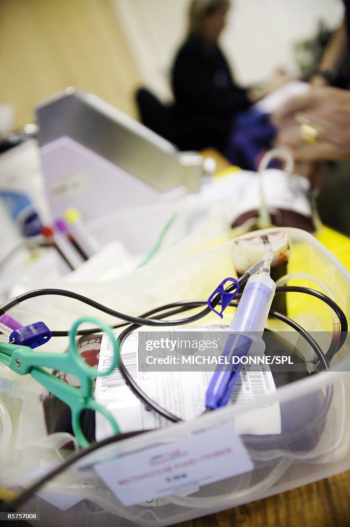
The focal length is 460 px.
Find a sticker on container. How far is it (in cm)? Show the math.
Position in the image: (176, 465)
Edges: (105, 482), (245, 449)
Apparent size = sqrt((245 - 105)^2 + (482 - 449)^2) = 144 px
Physical size: about 7.5 cm
Depth = focal length * physical size / apparent size = 460 * 7.5 / 144 = 24.0 cm
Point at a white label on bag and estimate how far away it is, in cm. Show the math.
Position in the image: (177, 394)
Edges: (96, 387), (278, 404)
Apparent size = sqrt((278 - 96)^2 + (404 - 387)^2) = 183 px
Physical size: about 10.0 cm
Depth = focal length * physical size / apparent size = 460 * 10.0 / 183 = 25.1 cm
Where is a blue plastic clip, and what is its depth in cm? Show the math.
Position in the image: (31, 335)
Edges: (8, 338), (51, 332)
Apparent size = sqrt((51 - 8)^2 + (338 - 332)^2) = 43 px
Physical size: about 2.6 cm
Depth = focal length * physical size / apparent size = 460 * 2.6 / 43 = 27.8 cm
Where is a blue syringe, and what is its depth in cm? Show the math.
Position in the image: (241, 336)
Edges: (212, 409), (268, 265)
Apparent size = sqrt((268 - 212)^2 + (409 - 265)^2) = 155 px
Physical size: about 8.8 cm
Depth = focal length * physical size / apparent size = 460 * 8.8 / 155 = 26.1 cm
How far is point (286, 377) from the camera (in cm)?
26.9
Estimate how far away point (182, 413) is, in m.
0.248
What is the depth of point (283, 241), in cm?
31.4
